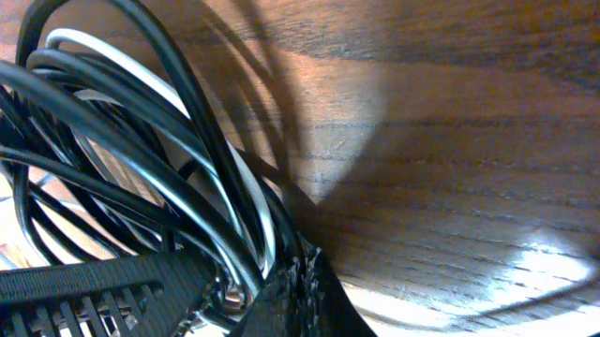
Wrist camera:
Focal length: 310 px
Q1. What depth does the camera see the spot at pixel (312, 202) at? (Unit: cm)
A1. The distance from the camera to the spot at pixel (312, 202) is 8.3 cm.

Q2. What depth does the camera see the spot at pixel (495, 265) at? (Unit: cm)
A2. The distance from the camera to the spot at pixel (495, 265) is 6.2 cm.

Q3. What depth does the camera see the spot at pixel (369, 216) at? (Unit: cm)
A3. The distance from the camera to the spot at pixel (369, 216) is 7.5 cm.

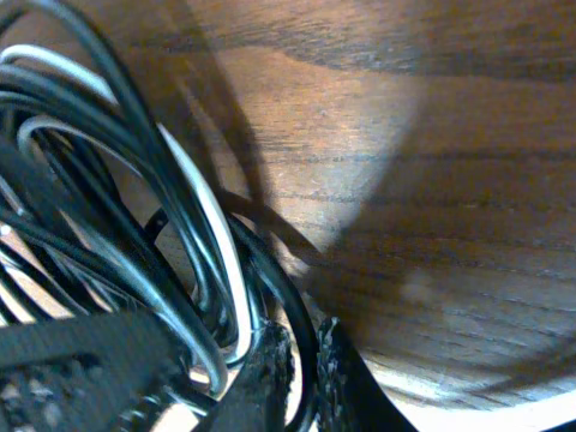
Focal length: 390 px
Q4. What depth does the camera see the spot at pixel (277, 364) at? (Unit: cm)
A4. The distance from the camera to the spot at pixel (277, 364) is 7.5 cm.

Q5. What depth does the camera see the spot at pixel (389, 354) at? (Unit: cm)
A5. The distance from the camera to the spot at pixel (389, 354) is 8.5 cm.

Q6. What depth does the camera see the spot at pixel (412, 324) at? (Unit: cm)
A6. The distance from the camera to the spot at pixel (412, 324) is 7.7 cm.

